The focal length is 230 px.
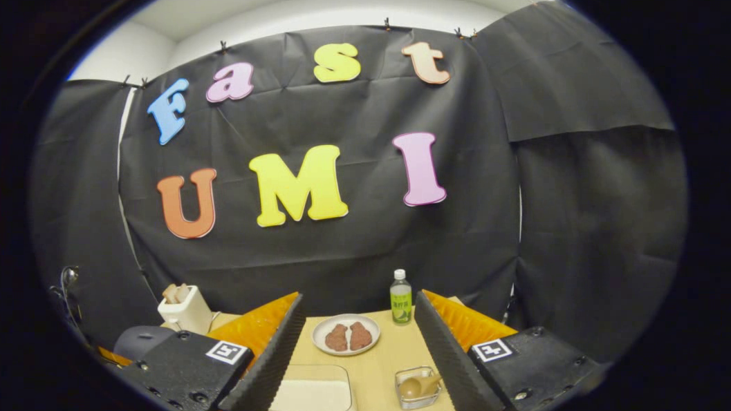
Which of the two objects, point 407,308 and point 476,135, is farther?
point 476,135

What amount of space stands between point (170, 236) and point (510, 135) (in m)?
1.521

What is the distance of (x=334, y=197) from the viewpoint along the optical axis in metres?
0.787

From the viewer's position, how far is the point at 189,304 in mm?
457

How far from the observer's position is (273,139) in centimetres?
75.1

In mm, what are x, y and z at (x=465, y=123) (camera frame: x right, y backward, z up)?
(417, -809, 385)

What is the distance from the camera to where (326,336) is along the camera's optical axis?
1.760 feet

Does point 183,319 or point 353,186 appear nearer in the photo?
point 183,319

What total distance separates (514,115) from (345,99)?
72.7 cm

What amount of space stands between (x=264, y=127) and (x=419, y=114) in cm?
60.6

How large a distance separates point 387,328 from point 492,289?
58.5cm

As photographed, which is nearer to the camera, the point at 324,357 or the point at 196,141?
the point at 324,357

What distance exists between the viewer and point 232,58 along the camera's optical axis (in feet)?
2.224

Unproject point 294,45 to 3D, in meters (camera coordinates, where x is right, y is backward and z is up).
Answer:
(-0.311, -0.731, 0.842)

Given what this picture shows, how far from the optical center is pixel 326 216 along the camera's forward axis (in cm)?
78.6

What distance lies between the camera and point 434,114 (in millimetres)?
797

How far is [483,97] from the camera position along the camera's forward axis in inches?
31.65
